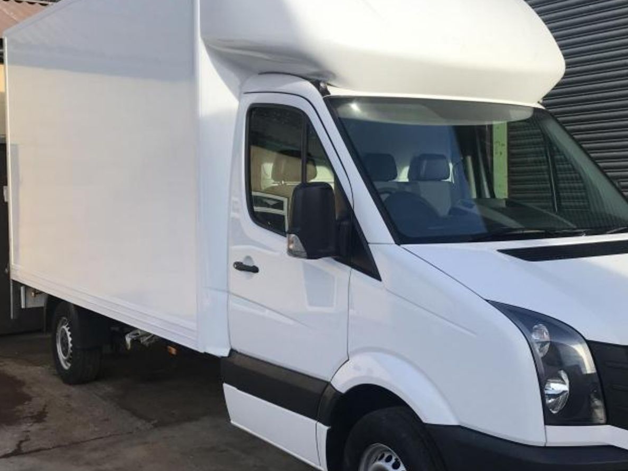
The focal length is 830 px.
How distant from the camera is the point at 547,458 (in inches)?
123

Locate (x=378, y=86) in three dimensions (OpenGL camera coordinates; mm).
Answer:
(332, 759, -4228)

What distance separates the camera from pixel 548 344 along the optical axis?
10.4 feet

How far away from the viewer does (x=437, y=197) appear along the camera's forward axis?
4.02 m

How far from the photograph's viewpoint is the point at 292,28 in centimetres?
414

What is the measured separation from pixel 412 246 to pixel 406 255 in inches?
2.8

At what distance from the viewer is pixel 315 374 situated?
4177 millimetres

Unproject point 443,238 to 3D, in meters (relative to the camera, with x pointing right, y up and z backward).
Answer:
(0.59, -0.01, -3.78)

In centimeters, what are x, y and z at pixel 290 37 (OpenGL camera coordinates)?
(-11, 98, -415)

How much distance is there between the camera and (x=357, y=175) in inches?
153

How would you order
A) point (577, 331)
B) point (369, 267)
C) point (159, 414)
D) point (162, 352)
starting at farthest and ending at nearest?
point (162, 352), point (159, 414), point (369, 267), point (577, 331)

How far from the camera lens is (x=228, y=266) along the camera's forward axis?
4.79 metres

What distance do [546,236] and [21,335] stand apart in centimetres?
799

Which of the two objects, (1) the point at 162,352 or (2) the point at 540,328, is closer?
(2) the point at 540,328

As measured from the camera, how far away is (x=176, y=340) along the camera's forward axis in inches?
205

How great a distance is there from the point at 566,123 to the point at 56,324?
499cm

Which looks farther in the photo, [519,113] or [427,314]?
[519,113]

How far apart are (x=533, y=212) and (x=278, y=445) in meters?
1.85

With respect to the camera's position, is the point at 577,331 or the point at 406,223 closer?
the point at 577,331

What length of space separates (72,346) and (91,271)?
121 centimetres

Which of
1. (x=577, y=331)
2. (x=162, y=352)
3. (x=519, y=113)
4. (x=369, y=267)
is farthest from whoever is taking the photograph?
(x=162, y=352)

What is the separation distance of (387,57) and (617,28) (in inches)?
144

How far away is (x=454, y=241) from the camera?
377 cm
